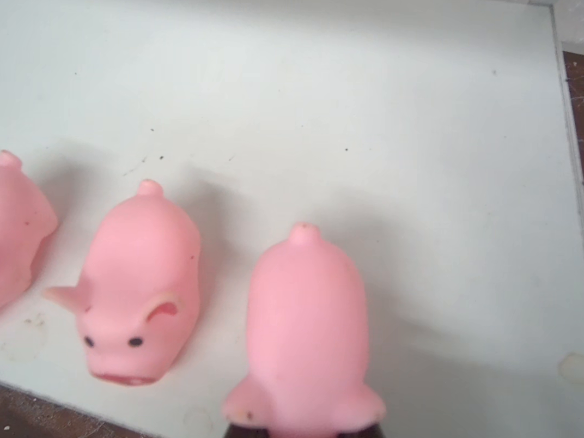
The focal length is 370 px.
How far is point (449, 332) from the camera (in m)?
0.106
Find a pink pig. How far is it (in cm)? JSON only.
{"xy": [132, 300], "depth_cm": 9.3}
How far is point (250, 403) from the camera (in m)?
0.077
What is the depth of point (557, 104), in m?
0.146
